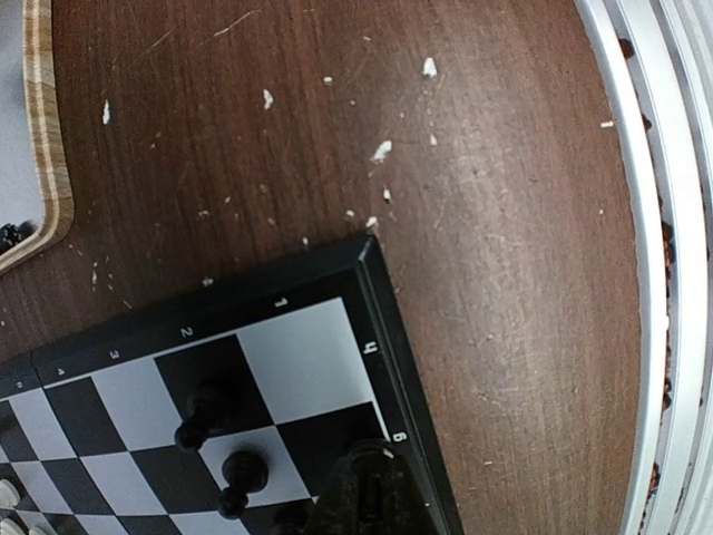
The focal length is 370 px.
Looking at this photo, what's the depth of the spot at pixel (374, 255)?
About 10.2cm.

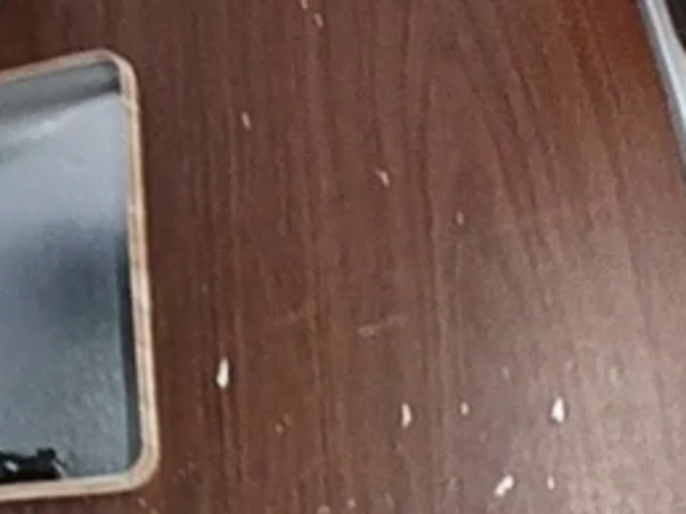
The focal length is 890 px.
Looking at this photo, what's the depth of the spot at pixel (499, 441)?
About 29.6cm.

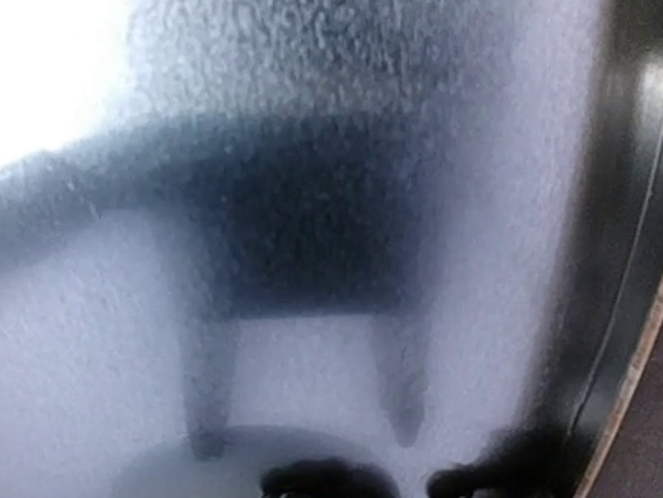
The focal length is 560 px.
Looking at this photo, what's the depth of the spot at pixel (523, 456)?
About 10.3cm.

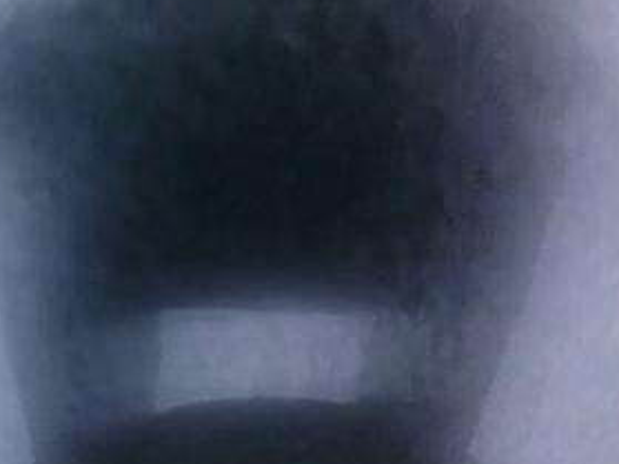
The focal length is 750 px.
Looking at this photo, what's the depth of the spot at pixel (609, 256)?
About 4.5cm.

